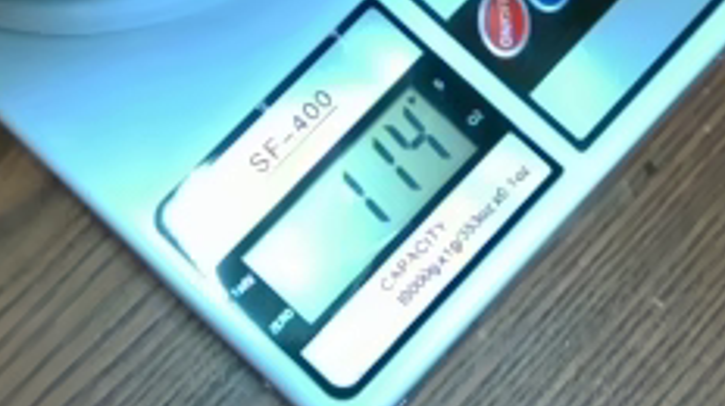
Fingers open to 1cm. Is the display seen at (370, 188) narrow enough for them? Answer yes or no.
No.

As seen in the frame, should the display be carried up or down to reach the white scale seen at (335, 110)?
Up.

